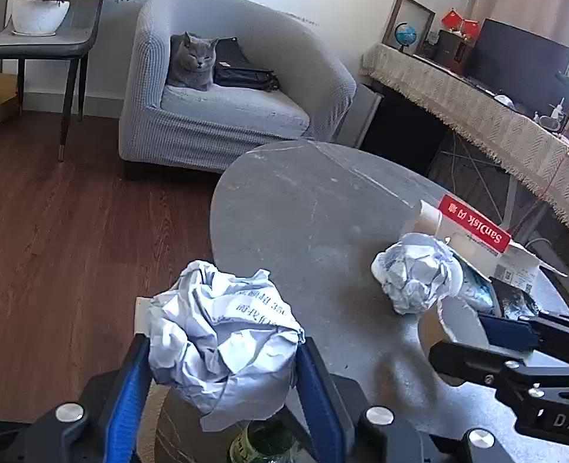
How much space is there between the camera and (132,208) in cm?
104.0

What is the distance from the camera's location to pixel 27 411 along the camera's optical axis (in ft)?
1.55

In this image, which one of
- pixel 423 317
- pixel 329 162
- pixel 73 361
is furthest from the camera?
pixel 73 361

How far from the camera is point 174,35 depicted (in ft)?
3.15

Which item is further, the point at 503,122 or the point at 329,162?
the point at 503,122

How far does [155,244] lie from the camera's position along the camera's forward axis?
954mm

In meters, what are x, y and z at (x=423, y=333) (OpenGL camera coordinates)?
(0.082, -0.056, -0.192)

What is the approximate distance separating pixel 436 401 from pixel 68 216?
40.33 inches

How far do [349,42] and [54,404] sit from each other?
1823mm

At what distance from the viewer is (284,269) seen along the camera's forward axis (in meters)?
0.23

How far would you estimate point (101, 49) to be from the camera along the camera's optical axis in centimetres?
128.5

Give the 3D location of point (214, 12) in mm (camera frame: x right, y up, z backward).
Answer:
(-245, 898, -1268)

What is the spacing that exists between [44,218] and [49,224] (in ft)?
0.11

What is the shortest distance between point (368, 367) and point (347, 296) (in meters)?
0.05

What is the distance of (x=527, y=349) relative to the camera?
7.09 inches

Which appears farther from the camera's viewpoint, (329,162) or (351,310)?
(329,162)

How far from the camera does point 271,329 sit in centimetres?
11.0

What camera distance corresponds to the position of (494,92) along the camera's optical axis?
4.680 ft

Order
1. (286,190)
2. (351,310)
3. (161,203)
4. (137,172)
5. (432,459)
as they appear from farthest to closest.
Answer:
(137,172)
(161,203)
(286,190)
(351,310)
(432,459)

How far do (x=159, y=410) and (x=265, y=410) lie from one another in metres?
0.61

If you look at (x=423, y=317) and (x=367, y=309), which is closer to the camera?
(x=423, y=317)

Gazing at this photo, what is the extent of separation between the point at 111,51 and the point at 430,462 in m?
1.68

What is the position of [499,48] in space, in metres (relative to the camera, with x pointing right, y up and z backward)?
(1.087, 0.885, -1.378)
